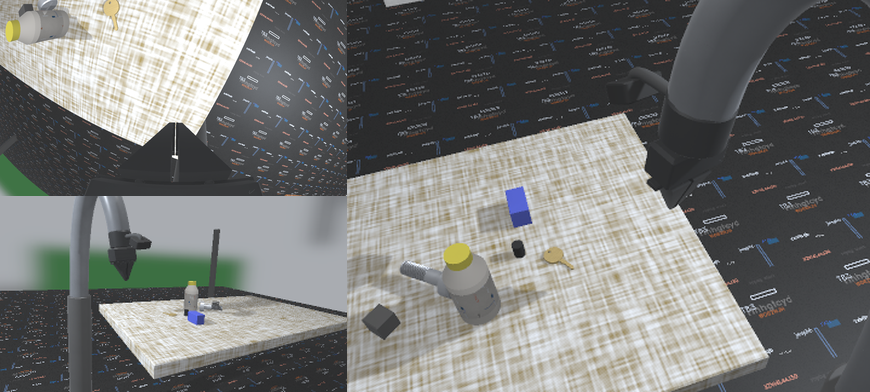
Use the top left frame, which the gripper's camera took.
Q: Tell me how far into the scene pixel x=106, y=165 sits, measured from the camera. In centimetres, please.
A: The camera is 136.7 centimetres from pixel x=106, y=165.
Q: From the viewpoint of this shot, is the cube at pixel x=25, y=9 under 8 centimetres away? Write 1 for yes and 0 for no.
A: 0
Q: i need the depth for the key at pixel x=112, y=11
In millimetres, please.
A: About 193 millimetres from the camera.
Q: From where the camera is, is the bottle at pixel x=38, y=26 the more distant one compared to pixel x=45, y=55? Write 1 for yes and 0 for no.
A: 0
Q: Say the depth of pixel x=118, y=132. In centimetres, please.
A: It's about 29.0 centimetres away.
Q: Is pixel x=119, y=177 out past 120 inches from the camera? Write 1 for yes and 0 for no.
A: 0
